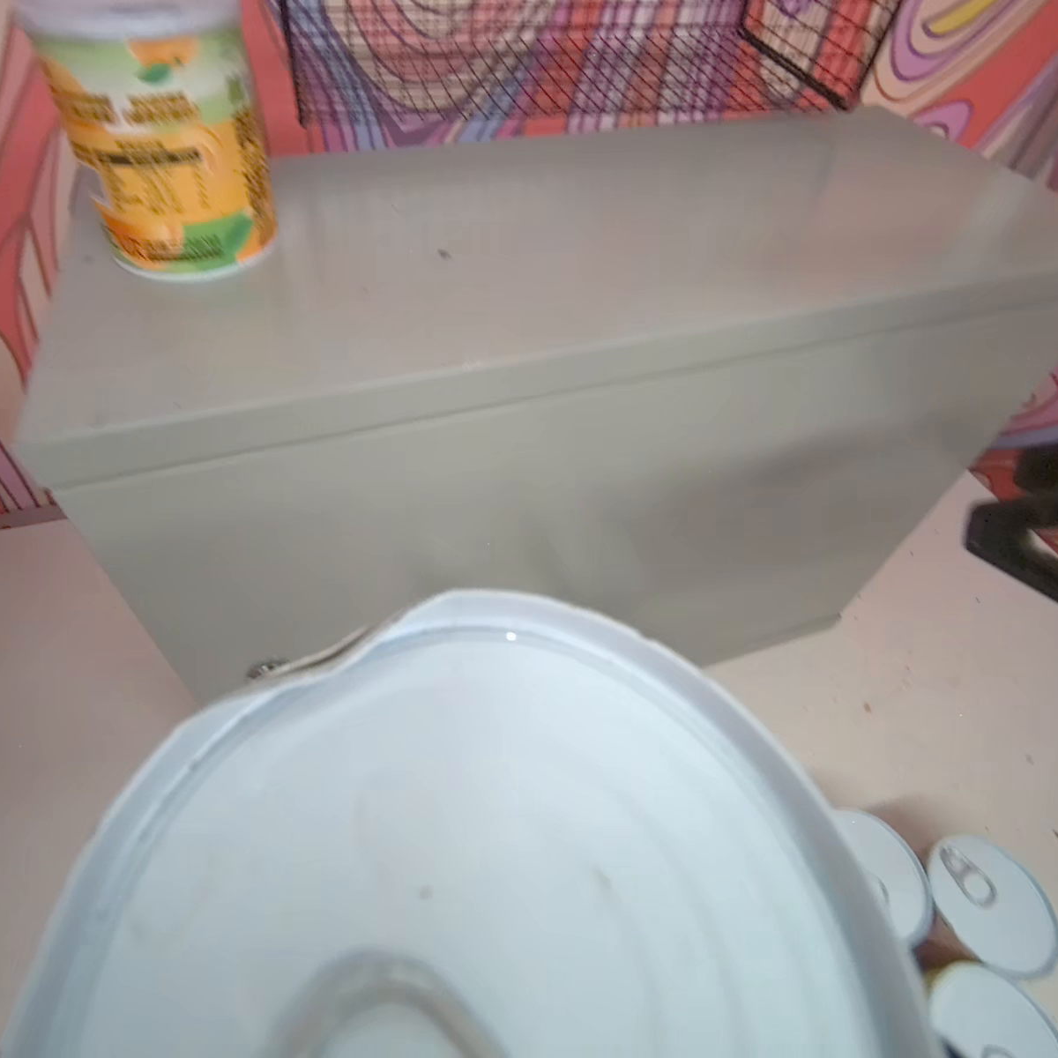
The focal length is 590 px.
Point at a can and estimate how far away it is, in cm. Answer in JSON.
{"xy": [147, 68], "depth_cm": 20.3}
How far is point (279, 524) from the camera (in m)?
0.254
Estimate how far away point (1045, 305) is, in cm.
30.7
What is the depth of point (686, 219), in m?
0.308
